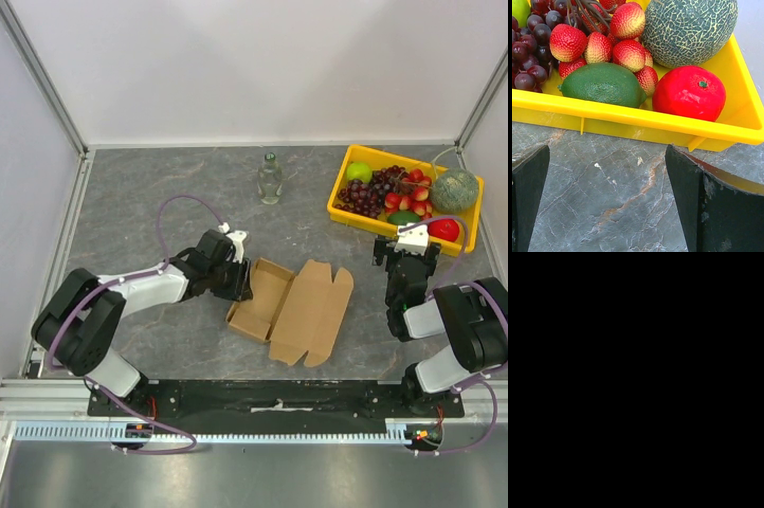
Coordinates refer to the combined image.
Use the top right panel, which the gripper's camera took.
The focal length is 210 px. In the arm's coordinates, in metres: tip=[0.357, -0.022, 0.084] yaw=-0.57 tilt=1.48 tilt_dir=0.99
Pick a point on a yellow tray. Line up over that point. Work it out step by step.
Yellow tray: at (600, 112)
Spot straight below the gripper: (596, 184)
Gap right in the picture ≈ -0.004 m
Gap up in the picture ≈ 0.041 m
Picture right, in the arm's axes = (cos(yaw), sin(yaw)) = (cos(-0.57), sin(-0.57)) = (0.842, -0.540)
Picture up, in the arm's axes = (-sin(yaw), cos(yaw)) = (0.540, 0.842)
Move = gap right · picture right + gap up · picture up = -0.004 · (0.842, -0.540) + 0.041 · (0.540, 0.842) = (0.019, 0.037) m
Goal = tip + move = (0.357, -0.022) + (0.019, 0.037) = (0.376, 0.015) m
Length of the move = √(0.019² + 0.037²) = 0.042 m
Lined up already (within 0.02 m)? 0.042 ≥ 0.02, so no
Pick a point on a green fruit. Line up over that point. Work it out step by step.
Green fruit: at (603, 84)
Spot straight below the gripper: (596, 184)
Gap right in the picture ≈ -0.002 m
Gap up in the picture ≈ 0.076 m
Picture right, in the arm's axes = (cos(yaw), sin(yaw)) = (cos(-0.57), sin(-0.57)) = (0.842, -0.540)
Picture up, in the arm's axes = (-sin(yaw), cos(yaw)) = (0.540, 0.842)
Move = gap right · picture right + gap up · picture up = -0.002 · (0.842, -0.540) + 0.076 · (0.540, 0.842) = (0.039, 0.065) m
Goal = tip + move = (0.357, -0.022) + (0.039, 0.065) = (0.396, 0.043) m
Length of the move = √(0.039² + 0.065²) = 0.076 m
Lined up already (within 0.02 m)? 0.076 ≥ 0.02, so no
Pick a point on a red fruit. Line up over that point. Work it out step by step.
Red fruit: at (689, 92)
Spot straight below the gripper: (596, 184)
Gap right in the picture ≈ 0.083 m
Gap up in the picture ≈ 0.072 m
Picture right, in the arm's axes = (cos(yaw), sin(yaw)) = (cos(-0.57), sin(-0.57)) = (0.842, -0.540)
Picture up, in the arm's axes = (-sin(yaw), cos(yaw)) = (0.540, 0.842)
Move = gap right · picture right + gap up · picture up = 0.083 · (0.842, -0.540) + 0.072 · (0.540, 0.842) = (0.109, 0.016) m
Goal = tip + move = (0.357, -0.022) + (0.109, 0.016) = (0.466, -0.006) m
Length of the move = √(0.109² + 0.016²) = 0.110 m
Lined up already (within 0.02 m)? 0.110 ≥ 0.02, so no
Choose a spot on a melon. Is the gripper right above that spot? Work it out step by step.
Melon: at (687, 29)
Spot straight below the gripper: (596, 184)
Gap right in the picture ≈ 0.088 m
Gap up in the picture ≈ 0.149 m
Picture right, in the arm's axes = (cos(yaw), sin(yaw)) = (cos(-0.57), sin(-0.57)) = (0.842, -0.540)
Picture up, in the arm's axes = (-sin(yaw), cos(yaw)) = (0.540, 0.842)
Move = gap right · picture right + gap up · picture up = 0.088 · (0.842, -0.540) + 0.149 · (0.540, 0.842) = (0.155, 0.078) m
Goal = tip + move = (0.357, -0.022) + (0.155, 0.078) = (0.512, 0.056) m
Length of the move = √(0.155² + 0.078²) = 0.174 m
Lined up (within 0.02 m)? 0.174 ≥ 0.02, so no
